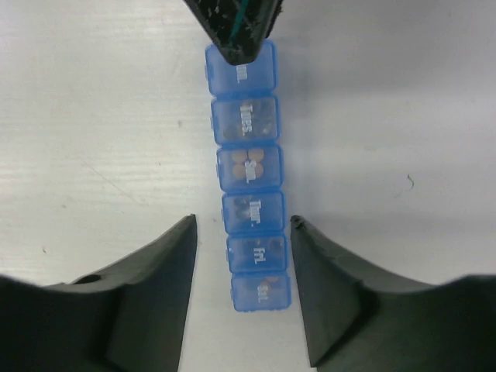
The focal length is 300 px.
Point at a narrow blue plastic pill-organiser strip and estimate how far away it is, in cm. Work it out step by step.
Pixel: (245, 106)
Endpoints: (219, 178), (283, 174)
Span in pixels = sqrt((283 - 219)^2 + (178 - 174)^2) = 64 px
Actual span ≈ 3.8 cm
Depth = focal length * actual span / span in pixels = 300 * 3.8 / 64 = 17.8 cm
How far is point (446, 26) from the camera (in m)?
0.178
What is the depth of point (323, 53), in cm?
18.3
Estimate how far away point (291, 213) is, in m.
0.210
